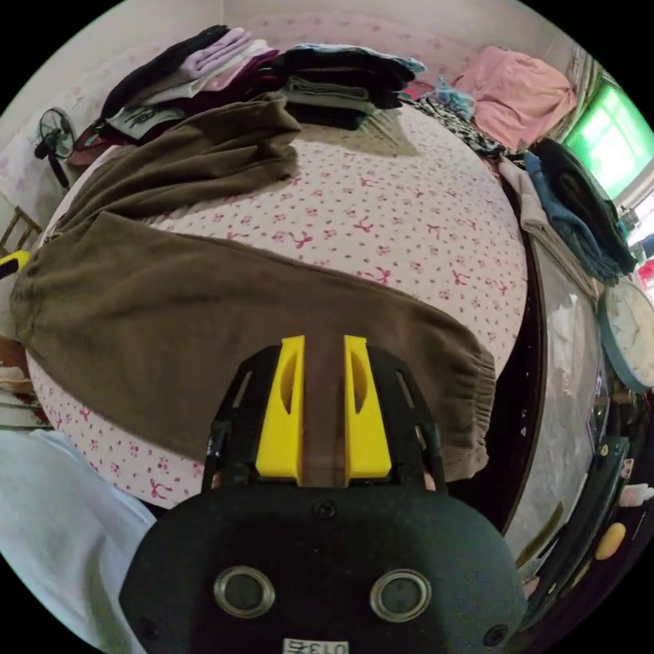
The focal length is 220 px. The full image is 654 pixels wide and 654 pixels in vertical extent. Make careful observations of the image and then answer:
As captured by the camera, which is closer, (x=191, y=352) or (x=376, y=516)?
(x=376, y=516)

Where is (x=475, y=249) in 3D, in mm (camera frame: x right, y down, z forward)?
(251, -134, 313)

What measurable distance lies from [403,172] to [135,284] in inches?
18.98

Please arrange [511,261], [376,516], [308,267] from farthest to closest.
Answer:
[511,261]
[308,267]
[376,516]

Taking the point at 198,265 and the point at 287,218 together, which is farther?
the point at 287,218

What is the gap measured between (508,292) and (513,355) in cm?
10.6

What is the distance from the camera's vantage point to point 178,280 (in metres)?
0.225

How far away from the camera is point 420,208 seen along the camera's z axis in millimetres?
325

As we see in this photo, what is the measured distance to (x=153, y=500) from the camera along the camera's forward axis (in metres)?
0.158

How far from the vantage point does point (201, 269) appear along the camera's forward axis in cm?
23.2

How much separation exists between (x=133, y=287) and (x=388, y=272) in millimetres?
327

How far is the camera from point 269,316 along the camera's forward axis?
23.5 centimetres

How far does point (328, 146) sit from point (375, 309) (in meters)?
0.370

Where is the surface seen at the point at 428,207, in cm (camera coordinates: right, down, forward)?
(17.7, -20.8, 32.9)

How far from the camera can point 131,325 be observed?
0.206 meters

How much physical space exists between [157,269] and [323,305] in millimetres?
214

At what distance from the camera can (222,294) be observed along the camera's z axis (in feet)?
0.771

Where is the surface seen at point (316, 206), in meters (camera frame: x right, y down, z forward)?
(-0.014, -0.180, 0.301)

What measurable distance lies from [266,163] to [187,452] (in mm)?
410

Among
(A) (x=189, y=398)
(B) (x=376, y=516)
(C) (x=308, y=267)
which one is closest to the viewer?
(B) (x=376, y=516)

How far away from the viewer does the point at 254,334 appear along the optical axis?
0.227 m

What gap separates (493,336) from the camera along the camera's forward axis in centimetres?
26.6
